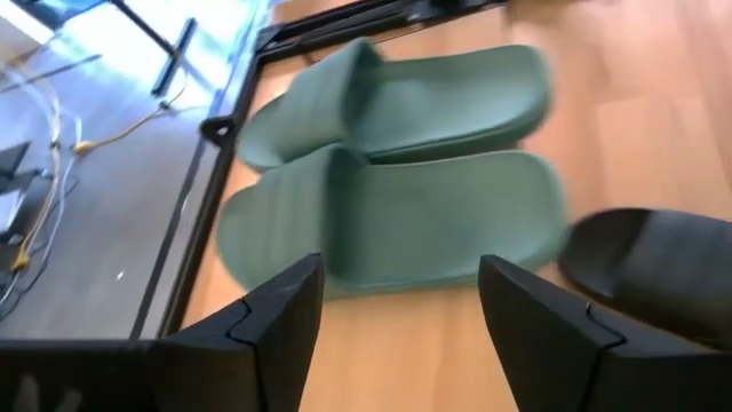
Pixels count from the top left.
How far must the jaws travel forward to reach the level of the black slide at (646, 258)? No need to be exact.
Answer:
approximately 16 centimeters
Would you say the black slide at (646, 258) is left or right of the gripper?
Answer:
right
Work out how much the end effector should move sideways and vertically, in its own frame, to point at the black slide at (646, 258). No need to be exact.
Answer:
right by 20 centimeters; down by 8 centimeters
